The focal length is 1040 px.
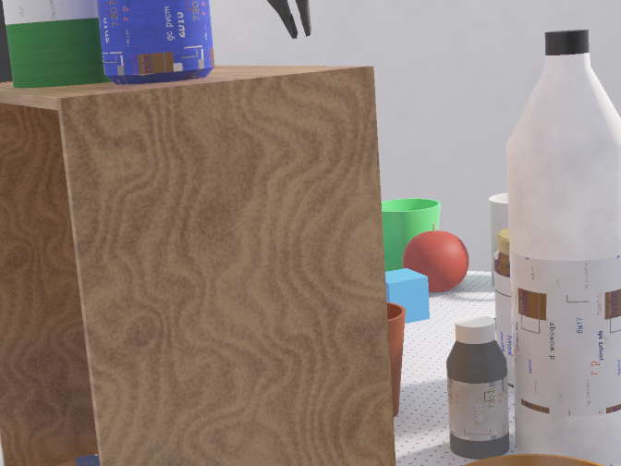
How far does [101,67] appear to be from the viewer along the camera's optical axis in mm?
647

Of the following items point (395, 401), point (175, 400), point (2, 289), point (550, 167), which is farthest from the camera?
point (395, 401)

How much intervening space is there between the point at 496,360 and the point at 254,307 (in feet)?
0.831

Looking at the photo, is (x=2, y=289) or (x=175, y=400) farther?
(x=2, y=289)

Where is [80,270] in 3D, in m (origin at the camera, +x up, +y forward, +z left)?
(-0.019, 0.536, 0.119)

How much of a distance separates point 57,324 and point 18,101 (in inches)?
9.92

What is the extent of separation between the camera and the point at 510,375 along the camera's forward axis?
91.4 centimetres

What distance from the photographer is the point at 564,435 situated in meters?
0.755

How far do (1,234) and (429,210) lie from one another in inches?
25.50

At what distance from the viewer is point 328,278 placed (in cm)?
61.5

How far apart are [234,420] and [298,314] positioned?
7.1 cm

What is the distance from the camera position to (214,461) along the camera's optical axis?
594 mm

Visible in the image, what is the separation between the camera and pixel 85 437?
2.685 feet

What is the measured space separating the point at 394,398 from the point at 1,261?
33.7cm

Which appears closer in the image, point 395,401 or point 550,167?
point 550,167

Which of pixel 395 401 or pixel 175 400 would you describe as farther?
pixel 395 401

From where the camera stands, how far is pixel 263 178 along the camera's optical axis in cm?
58.4

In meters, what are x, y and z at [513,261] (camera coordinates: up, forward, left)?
(-0.021, 0.763, -0.149)

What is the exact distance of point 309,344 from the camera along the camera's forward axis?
615mm

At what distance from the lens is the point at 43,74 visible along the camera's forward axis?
2.115ft

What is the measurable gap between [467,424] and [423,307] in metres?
0.364

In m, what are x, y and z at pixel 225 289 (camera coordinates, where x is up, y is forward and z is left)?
(-0.032, 0.581, 0.048)

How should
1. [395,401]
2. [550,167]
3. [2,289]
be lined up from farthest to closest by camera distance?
[395,401] → [2,289] → [550,167]
